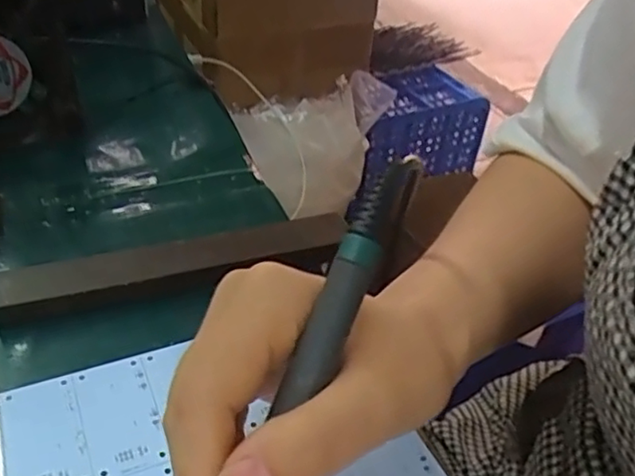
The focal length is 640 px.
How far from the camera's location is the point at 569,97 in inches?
12.36

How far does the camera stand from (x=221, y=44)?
0.930 metres

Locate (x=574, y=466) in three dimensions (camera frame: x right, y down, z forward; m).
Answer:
(0.123, 0.111, 0.323)

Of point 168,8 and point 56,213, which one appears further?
point 168,8

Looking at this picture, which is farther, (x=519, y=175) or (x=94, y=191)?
(x=94, y=191)

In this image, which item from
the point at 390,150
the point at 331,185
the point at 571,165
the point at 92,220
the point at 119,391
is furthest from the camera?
the point at 390,150

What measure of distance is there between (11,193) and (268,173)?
0.431 m

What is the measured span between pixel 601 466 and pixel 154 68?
443mm

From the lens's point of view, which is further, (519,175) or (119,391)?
(519,175)

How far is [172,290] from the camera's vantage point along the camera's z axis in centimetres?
35.1

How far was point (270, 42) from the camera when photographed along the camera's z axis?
956 millimetres

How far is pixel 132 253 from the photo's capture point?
35.6cm

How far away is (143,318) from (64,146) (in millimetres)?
194

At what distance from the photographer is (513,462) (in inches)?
16.23

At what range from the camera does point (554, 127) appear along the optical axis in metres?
0.325

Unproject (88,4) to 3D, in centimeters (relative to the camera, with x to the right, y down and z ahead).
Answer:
(-22.7, -23.2, 60.9)

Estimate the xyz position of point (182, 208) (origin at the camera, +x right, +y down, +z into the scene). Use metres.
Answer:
(-0.091, -0.020, 0.420)

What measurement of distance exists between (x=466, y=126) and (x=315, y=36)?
44.8cm

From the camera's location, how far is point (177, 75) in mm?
554

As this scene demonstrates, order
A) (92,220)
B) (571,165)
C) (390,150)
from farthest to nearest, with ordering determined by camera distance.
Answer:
(390,150) > (92,220) > (571,165)

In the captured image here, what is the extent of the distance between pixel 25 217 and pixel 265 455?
0.304 m

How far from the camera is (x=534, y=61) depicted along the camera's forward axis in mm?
2492

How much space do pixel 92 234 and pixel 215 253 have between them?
91 mm
